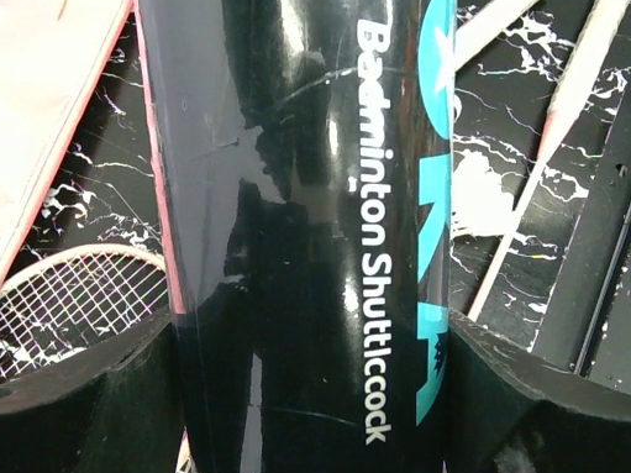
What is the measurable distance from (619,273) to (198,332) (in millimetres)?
376

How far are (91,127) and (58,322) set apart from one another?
0.163 meters

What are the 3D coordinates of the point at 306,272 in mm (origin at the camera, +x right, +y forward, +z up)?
(-2, 86, -6)

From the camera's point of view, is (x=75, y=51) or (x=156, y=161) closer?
(x=156, y=161)

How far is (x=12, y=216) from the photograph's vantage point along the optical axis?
0.350 m

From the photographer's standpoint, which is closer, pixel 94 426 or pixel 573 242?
pixel 94 426

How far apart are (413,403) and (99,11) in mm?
433

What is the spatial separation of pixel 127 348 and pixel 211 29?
6.5cm

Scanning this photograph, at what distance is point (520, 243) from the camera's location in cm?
37.5

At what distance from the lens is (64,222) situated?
37.9 cm

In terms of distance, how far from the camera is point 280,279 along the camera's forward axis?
0.087 metres

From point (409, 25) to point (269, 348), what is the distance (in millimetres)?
62

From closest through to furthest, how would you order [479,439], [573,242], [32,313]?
1. [479,439]
2. [32,313]
3. [573,242]

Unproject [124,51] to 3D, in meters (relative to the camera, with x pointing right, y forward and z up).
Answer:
(-0.169, 0.427, 0.163)

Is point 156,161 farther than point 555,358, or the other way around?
point 555,358

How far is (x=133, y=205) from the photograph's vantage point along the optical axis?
383mm

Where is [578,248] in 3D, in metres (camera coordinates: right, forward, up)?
(0.209, 0.379, -0.010)

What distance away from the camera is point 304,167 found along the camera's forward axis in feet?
0.271

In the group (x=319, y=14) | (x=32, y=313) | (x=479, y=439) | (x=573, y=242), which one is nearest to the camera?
(x=319, y=14)

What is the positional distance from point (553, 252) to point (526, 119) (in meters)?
0.118

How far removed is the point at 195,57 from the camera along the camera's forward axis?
84mm

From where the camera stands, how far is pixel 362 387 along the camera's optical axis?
0.300 ft

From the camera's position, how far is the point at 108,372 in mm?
86
